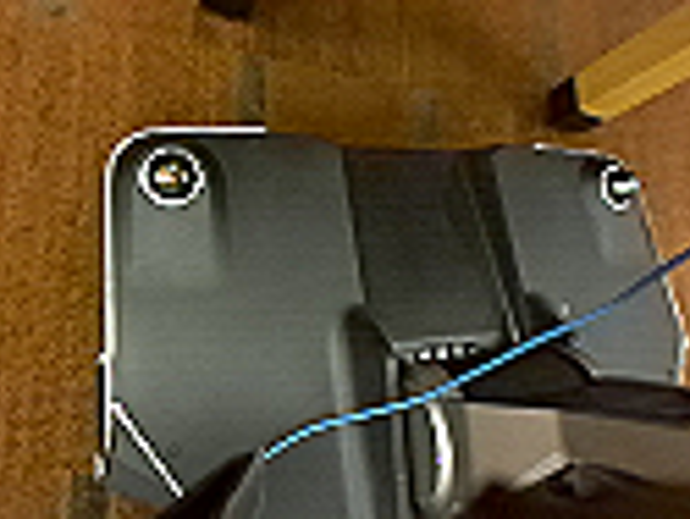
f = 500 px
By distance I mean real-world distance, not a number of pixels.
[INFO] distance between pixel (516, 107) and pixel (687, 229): 19.6 in
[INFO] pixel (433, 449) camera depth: 15.0 in
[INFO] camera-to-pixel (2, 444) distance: 23.9 in
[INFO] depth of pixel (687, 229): 44.5 in
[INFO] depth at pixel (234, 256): 18.0 in
